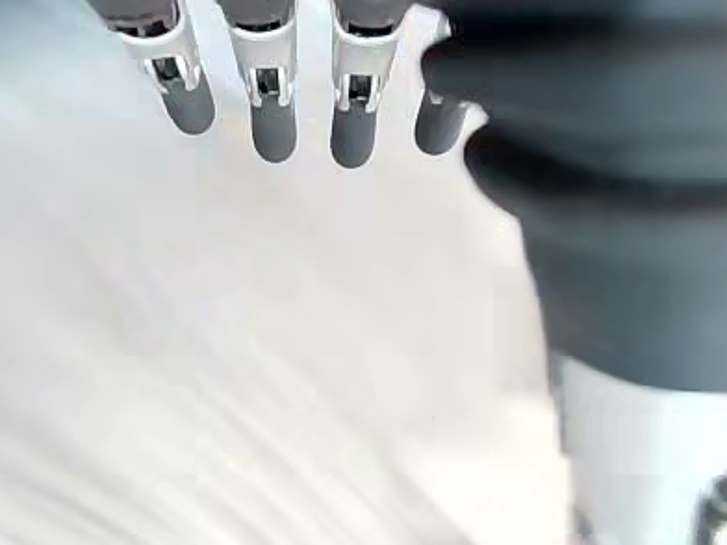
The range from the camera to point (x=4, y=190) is 23.4 inches.
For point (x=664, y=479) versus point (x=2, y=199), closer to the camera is point (x=664, y=479).
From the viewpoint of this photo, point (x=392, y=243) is 27.2 inches away.
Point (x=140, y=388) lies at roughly 24.7 inches from the camera.
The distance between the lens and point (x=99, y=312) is 24.4 inches.
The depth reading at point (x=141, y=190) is 24.4 inches.
